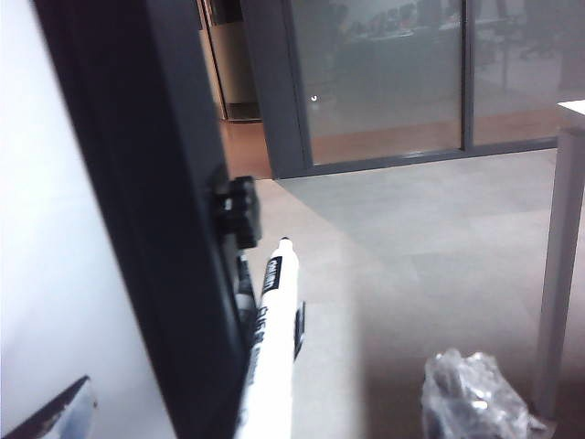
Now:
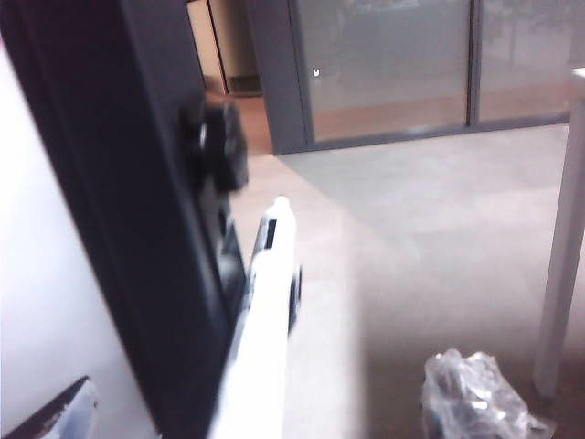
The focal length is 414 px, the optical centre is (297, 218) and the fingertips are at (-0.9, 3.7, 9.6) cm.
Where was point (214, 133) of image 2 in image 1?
[236, 202]
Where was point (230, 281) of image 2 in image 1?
[245, 311]
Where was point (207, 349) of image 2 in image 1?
[230, 372]
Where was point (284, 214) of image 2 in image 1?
[289, 255]
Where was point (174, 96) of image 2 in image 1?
[208, 173]
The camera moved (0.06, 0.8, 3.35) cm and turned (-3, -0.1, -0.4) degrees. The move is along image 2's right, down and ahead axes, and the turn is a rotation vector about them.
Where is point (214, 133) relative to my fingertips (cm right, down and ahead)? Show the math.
In image 1: (236, 202)
Lens distortion: small
Corrected for the turn = (236, 202) rotated by (3, 0.1, 0.4) degrees = (237, 180)
Parallax in y = 180 - 133 = 47 px
Pixels from centre = 180 - 218 = -38 px
Depth = (focal length × move down - pixels from centre × move ahead) / parallax = (414 × 0.8 - (-38) × 3.35) / 47 = (331.2 - (-127.3)) / 47 = 458.5 / 47 = 9.8 cm
Right of the camera = (x - centre x) × depth / focal length = (214 - 297) × 9.8 / 414 = -2.0 cm
Down from the camera = (y - centre y) × depth / focal length = (133 - 218) × 9.8 / 414 = -2.0 cm
From the fingertips = (right, down, depth) - fingertips = (-2.0, -2.0, 9.8) - (-0.9, 3.7, 9.6) = (-1.1, -5.7, 0.2) cm
Between the fingers? no
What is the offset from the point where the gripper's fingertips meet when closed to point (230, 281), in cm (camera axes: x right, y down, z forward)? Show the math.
In image 1: (245, 311)
Lens distortion: small
Corrected for the turn = (245, 311) rotated by (3, 0.1, 0.4) degrees = (246, 288)
Parallax in x = 246 - 230 = 16 px
Pixels from centre = 246 - 297 = -51 px
Depth = (focal length × move right - pixels from centre × move ahead) / parallax = (414 × 0.06 - (-51) × 3.35) / 16 = (24.84 - (-170.85)) / 16 = 195.69 / 16 = 12.2 cm
Right of the camera = (x - centre x) × depth / focal length = (230 - 297) × 12.2 / 414 = -2.0 cm
Down from the camera = (y - centre y) × depth / focal length = (281 - 218) × 12.2 / 414 = 1.9 cm
From the fingertips = (right, down, depth) - fingertips = (-2.0, 1.9, 12.2) - (-0.9, 3.7, 9.6) = (-1.1, -1.8, 2.6) cm
Between the fingers? no
